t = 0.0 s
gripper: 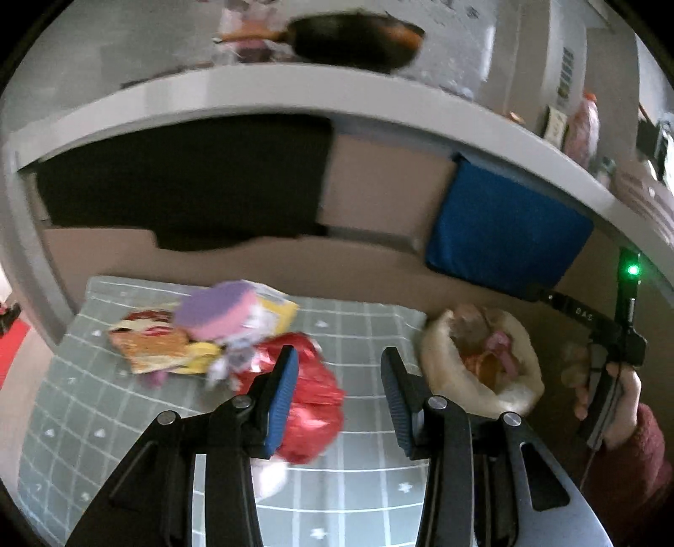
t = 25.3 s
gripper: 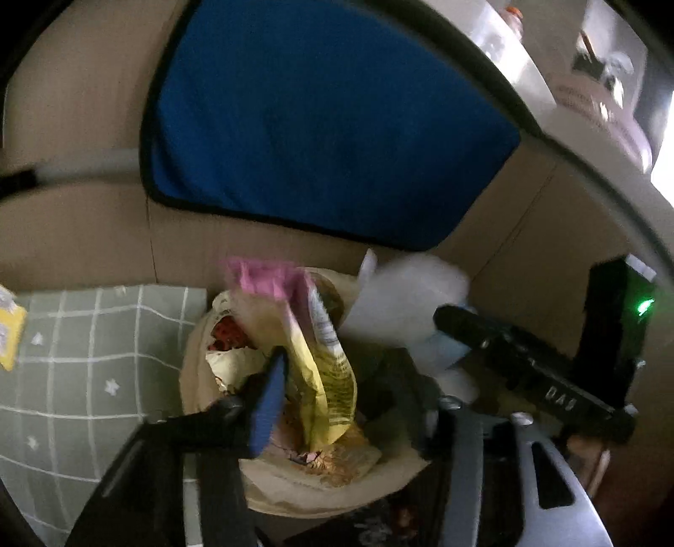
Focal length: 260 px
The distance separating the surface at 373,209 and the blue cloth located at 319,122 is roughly 109 mm.
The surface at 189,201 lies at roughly 160 mm from the camera.
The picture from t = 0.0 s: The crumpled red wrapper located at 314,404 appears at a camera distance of 215 mm.
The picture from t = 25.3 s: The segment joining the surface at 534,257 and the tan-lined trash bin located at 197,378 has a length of 397 mm.
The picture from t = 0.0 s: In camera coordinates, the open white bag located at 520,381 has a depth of 326 mm.
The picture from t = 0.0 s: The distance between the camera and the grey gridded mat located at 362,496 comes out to 206 mm.
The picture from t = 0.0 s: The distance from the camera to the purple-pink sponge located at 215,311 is 285 mm.
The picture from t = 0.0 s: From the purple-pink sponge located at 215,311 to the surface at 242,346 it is 54 mm.
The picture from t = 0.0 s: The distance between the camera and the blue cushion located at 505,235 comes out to 352 mm.
